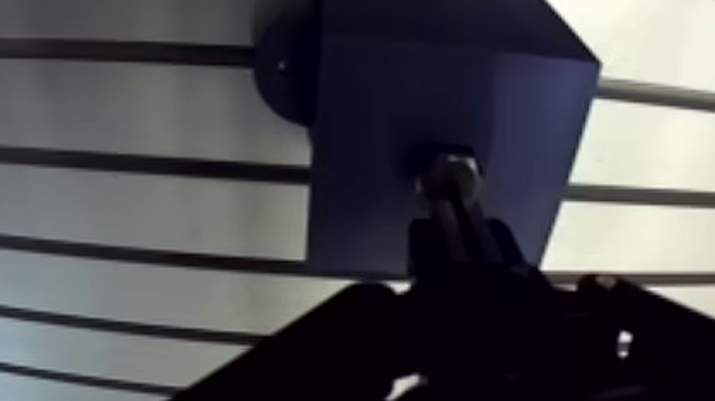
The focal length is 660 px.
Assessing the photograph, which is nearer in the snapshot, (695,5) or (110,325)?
(695,5)

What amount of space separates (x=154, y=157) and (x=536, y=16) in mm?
162

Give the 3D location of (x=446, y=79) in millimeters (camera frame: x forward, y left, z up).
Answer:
(164, -23, 31)

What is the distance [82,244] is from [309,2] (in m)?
0.160

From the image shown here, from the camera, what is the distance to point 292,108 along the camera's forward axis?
23.4 cm

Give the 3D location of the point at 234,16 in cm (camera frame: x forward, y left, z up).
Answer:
(22.3, 4.3, 6.5)

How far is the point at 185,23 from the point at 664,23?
181 millimetres

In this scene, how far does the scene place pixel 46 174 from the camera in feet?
0.850

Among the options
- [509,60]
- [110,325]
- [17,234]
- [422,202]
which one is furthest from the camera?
[110,325]

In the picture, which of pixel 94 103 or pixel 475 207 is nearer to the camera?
pixel 475 207

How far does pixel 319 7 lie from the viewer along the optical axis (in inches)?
7.60

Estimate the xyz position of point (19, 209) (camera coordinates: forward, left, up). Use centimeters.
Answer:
(26.9, 15.3, -0.6)

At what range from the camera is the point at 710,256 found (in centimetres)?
30.0

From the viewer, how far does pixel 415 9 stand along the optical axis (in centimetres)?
18.0

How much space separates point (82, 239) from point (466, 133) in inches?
7.50

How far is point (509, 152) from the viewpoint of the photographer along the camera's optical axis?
17.7cm

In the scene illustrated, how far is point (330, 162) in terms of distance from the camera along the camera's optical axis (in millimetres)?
177

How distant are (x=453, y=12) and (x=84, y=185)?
0.172 metres

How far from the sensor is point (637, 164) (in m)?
0.265

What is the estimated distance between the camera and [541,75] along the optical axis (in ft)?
0.538

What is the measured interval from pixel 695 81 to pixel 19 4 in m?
0.269

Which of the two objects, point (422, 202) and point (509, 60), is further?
point (422, 202)

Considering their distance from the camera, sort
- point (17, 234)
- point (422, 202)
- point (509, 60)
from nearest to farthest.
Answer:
point (509, 60)
point (422, 202)
point (17, 234)
